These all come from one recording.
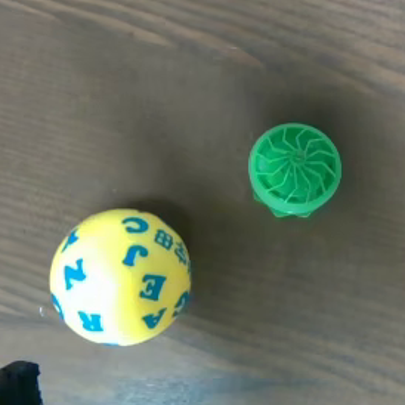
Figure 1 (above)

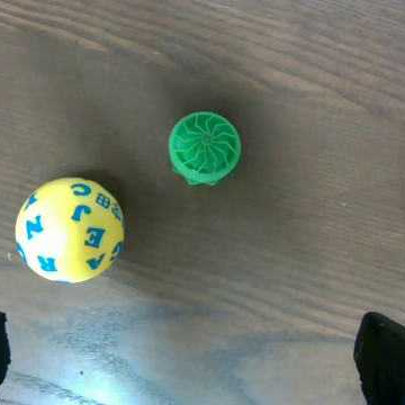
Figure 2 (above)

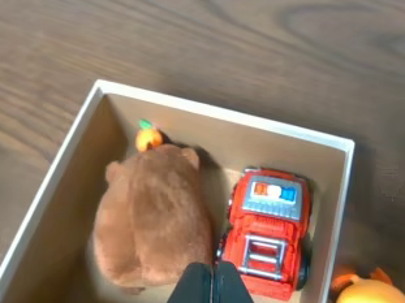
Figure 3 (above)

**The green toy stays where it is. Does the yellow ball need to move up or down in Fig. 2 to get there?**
up

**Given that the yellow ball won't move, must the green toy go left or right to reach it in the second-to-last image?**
left

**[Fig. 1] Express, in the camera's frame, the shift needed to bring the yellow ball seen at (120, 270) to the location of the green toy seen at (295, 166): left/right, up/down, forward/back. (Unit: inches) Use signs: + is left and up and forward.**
(-3.1, +2.0, +2.2)

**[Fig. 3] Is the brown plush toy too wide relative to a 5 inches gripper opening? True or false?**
false

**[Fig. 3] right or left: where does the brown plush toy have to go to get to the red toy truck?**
right

